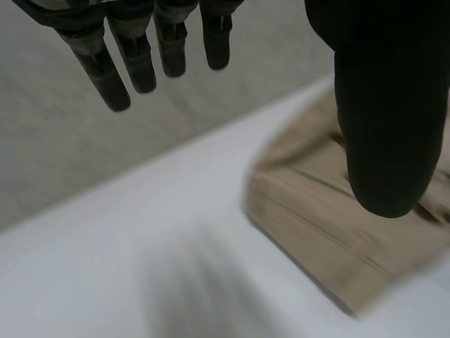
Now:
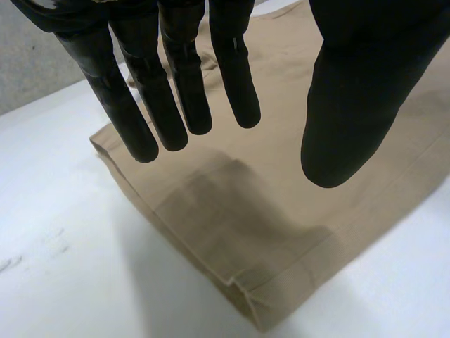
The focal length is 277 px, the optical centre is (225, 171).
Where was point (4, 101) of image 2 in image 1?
[51, 196]
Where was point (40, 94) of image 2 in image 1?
[85, 188]
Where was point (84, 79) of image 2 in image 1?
[129, 170]
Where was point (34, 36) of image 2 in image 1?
[86, 134]
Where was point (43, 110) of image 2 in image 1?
[87, 208]
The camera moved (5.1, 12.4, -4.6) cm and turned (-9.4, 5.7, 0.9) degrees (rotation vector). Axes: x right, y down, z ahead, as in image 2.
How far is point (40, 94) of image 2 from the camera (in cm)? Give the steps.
Same point in image 1: (85, 188)
Lens distortion: small
With the camera's turn undone = (85, 188) rotated by (9.4, -5.7, -0.9) degrees = (48, 145)
Shift in y = 145 - 94 = 51 px
Pixels from centre = 145 - 171 = -26 px
Depth = (focal length * move down - pixels from centre * move ahead) / shift = (277 * 12.4 - (-26) * (-4.6)) / 51 = (3434.8 - 119.6) / 51 = 3315.2 / 51 = 65.0 cm
